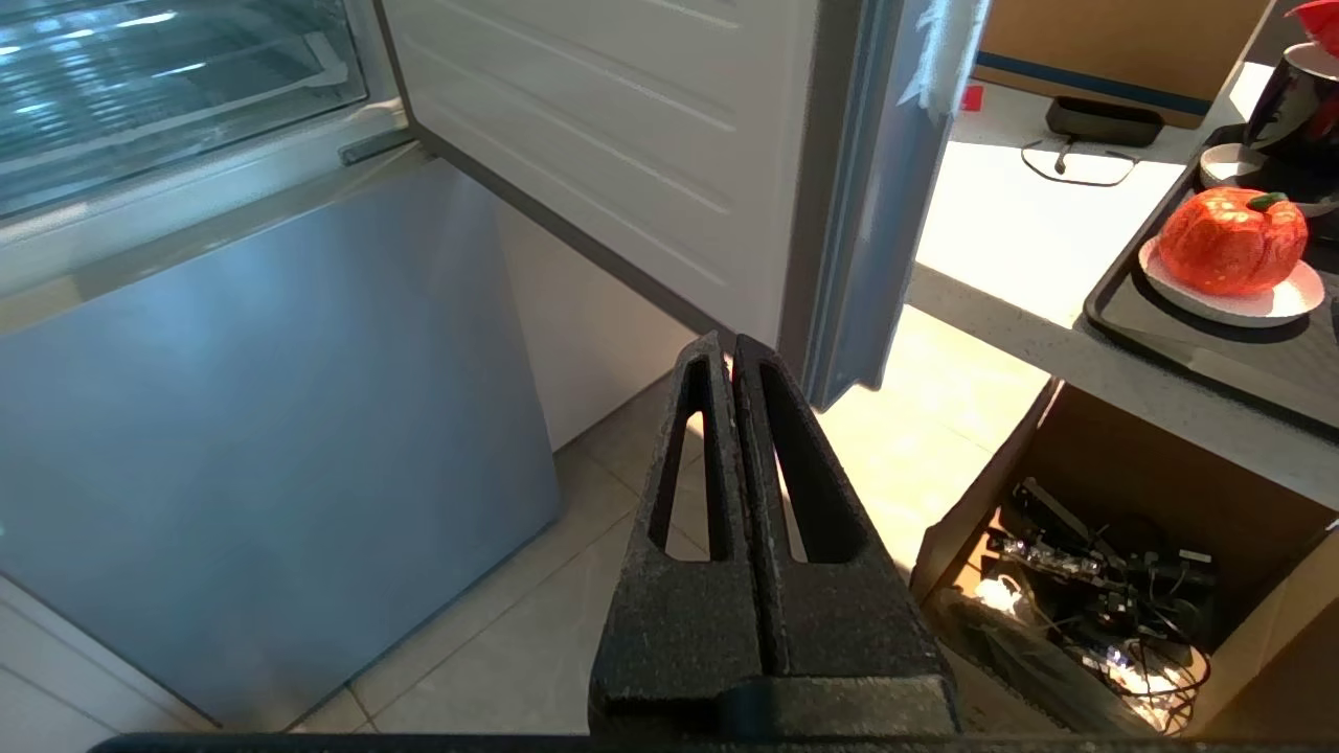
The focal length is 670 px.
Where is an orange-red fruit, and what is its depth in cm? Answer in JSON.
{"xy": [1229, 244], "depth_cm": 45.3}
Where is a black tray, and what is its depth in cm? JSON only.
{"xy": [1276, 364], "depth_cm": 43.0}
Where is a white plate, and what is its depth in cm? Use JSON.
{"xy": [1267, 310], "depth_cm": 44.9}
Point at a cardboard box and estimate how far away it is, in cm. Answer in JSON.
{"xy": [1145, 53], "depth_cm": 64.4}
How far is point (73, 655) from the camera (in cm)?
82.7
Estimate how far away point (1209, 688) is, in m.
1.08
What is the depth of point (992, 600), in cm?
118.3
